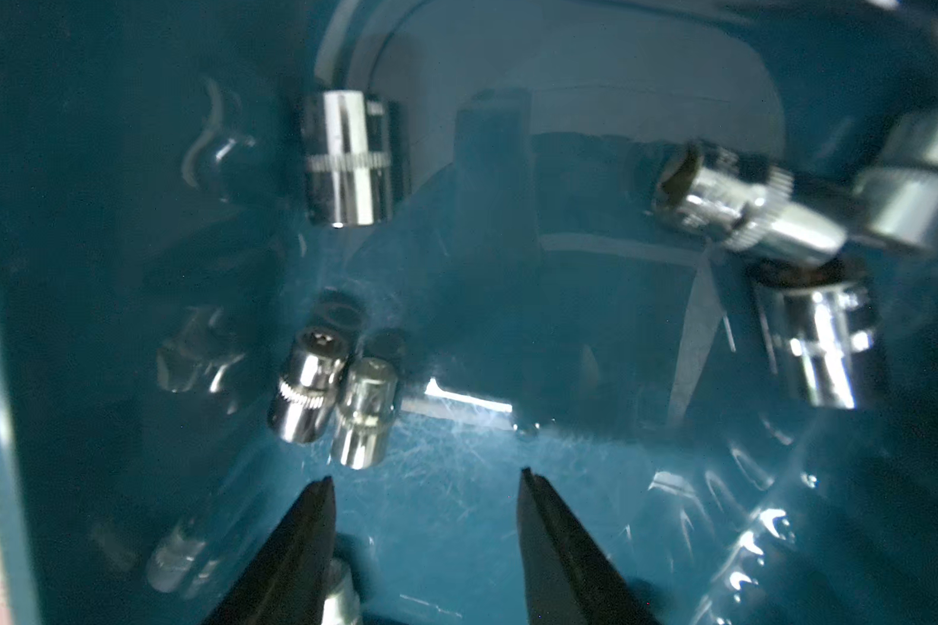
**right of the claw: the box near [43, 171]?**
no

**In this picture, how far from the camera is the box near [43, 171]? Use a full sentence.**
The photo places the box near [43, 171] at a depth of 4.7 cm.

